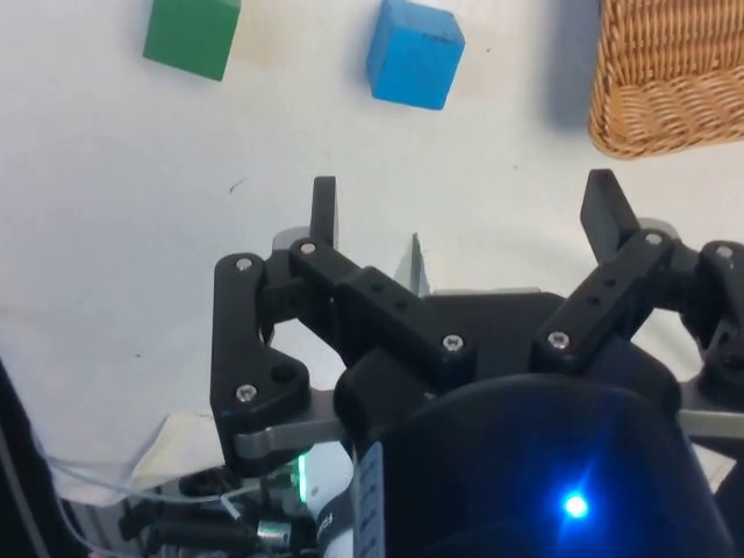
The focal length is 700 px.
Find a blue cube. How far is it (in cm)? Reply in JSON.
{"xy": [416, 47], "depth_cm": 44.8}
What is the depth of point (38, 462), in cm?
76.8
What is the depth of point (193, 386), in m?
0.711
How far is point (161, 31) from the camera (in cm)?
42.9
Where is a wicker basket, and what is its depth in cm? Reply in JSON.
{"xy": [667, 92], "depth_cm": 51.5}
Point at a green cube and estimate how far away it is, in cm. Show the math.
Location: (192, 31)
Edge pixels: (150, 22), (231, 41)
Apparent size = √((231 − 150)² + (41 − 22)²) = 83 px
Actual size ≈ 4.8 cm
Depth = focal length × actual size / apparent size = 700 × 4.8 / 83 = 40.5 cm
